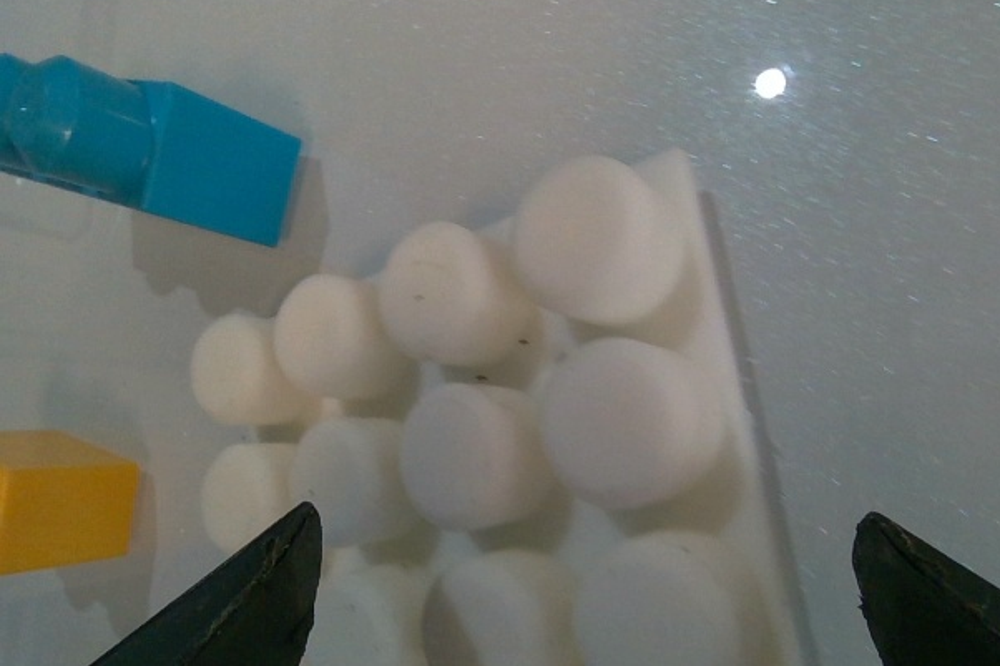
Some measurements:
What's the spacing between the jaw tips and the yellow block at 68,492?
Answer:
About 189 millimetres.
